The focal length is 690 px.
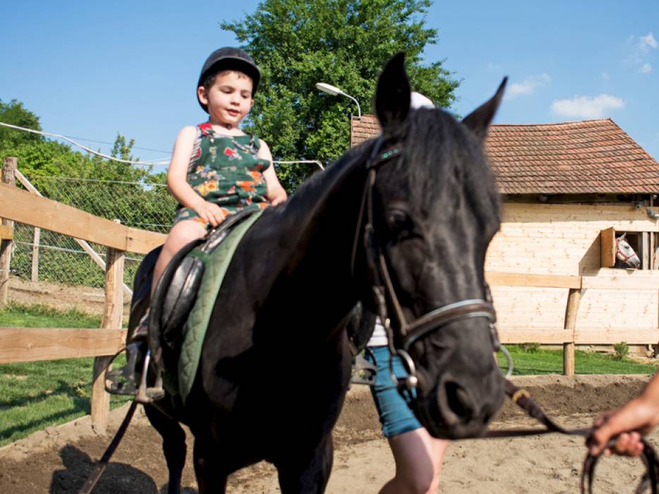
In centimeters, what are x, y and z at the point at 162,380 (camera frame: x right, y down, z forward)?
(-71, 57, 302)

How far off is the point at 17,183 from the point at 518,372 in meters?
9.58

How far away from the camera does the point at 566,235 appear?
17.2 meters

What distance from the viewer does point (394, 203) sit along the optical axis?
1.83m

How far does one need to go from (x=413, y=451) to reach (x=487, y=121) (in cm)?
151

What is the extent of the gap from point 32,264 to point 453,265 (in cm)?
1247

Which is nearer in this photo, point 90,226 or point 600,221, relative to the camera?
point 90,226

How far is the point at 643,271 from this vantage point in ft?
54.7

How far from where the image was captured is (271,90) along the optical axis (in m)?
32.0

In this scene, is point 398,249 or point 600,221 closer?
point 398,249

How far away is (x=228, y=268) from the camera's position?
108 inches

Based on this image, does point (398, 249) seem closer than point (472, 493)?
Yes

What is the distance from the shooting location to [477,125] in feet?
7.25

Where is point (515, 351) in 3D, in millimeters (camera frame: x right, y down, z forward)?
(4125, 2319, 14929)

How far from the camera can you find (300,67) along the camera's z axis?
31.5m

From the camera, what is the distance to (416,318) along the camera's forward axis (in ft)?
5.84

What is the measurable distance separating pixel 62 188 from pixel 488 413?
13016 millimetres

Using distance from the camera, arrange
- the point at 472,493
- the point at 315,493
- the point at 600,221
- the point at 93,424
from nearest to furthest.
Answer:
1. the point at 315,493
2. the point at 472,493
3. the point at 93,424
4. the point at 600,221

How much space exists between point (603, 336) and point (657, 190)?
9.14m

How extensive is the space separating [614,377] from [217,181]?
7072 millimetres

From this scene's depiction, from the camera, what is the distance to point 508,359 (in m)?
1.95

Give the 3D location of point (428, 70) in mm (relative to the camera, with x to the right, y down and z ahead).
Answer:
(4960, -8856, 34132)

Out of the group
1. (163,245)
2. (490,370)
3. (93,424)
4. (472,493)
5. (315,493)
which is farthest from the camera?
(93,424)
